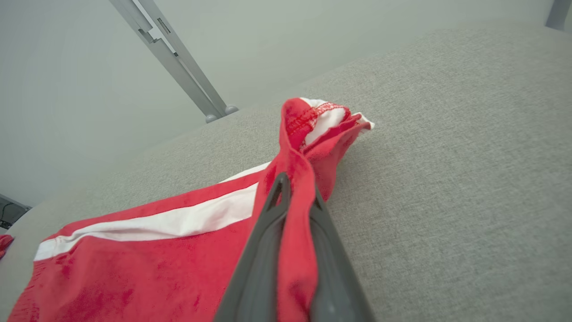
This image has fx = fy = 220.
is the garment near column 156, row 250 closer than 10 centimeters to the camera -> no
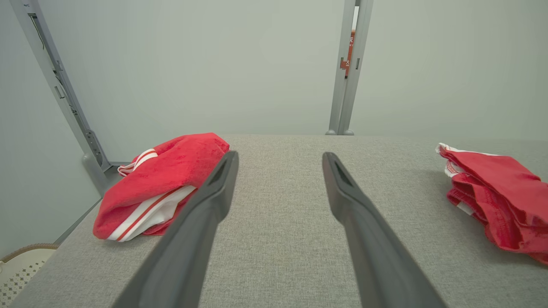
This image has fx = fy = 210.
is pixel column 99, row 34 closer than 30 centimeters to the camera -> no
